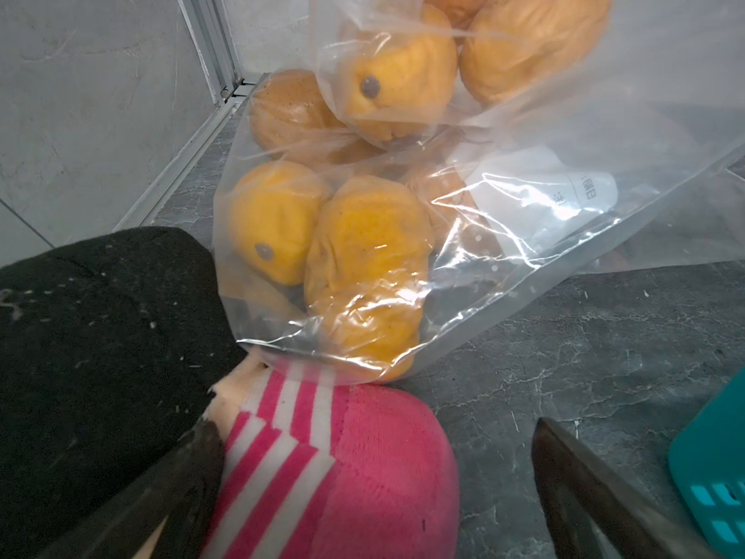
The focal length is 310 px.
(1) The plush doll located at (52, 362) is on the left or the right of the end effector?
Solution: left
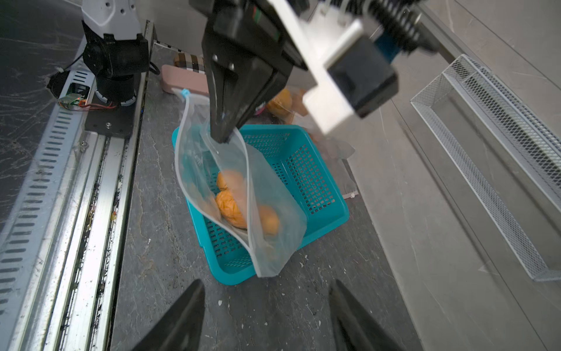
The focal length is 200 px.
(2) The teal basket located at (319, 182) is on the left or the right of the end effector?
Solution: right
